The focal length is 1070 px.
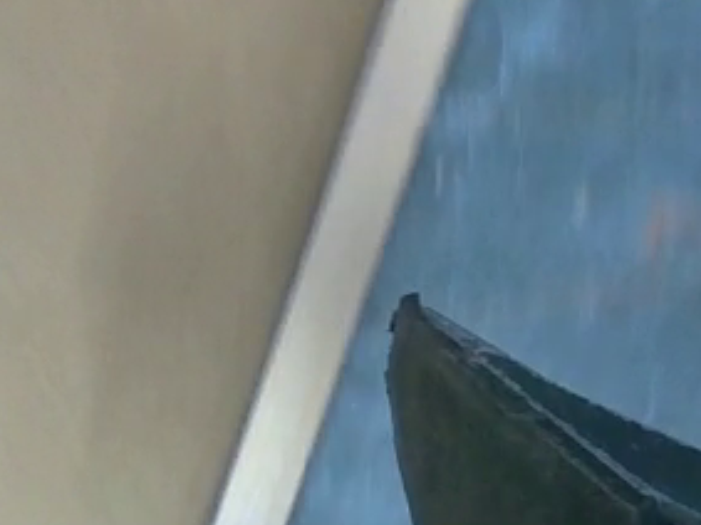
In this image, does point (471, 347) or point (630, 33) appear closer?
point (471, 347)

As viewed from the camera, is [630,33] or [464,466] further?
[630,33]

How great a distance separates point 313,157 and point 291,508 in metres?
0.082

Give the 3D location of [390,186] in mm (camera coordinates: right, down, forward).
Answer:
(8, -17, 248)

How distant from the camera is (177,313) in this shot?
242 millimetres

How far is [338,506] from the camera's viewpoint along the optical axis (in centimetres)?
25.6

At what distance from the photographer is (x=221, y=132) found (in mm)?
238

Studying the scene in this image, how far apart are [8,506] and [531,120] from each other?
0.486 ft

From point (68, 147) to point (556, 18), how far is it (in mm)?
112

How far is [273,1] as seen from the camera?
0.775 ft

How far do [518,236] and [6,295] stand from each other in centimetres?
11.7

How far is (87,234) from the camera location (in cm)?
23.5

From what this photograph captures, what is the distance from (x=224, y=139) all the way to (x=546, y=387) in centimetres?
13.6

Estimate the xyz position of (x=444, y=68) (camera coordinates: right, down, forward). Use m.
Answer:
(0.020, -0.043, 0.246)

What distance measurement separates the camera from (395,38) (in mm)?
243

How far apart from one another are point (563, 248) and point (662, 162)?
0.029 m

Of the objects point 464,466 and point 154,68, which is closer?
point 464,466

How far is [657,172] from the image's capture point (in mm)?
259

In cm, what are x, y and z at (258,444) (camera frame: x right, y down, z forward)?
(-2.2, 4.2, 25.1)

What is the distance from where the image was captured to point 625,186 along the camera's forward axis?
258 mm

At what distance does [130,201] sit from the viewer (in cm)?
23.6
